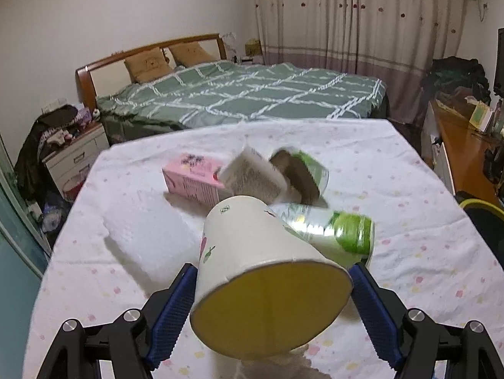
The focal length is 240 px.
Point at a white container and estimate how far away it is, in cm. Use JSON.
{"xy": [343, 236], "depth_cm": 17.9}
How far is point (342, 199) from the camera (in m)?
0.298
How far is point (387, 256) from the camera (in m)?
0.224
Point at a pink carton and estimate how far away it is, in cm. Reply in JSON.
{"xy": [191, 174], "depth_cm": 28.2}
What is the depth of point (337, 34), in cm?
230.7
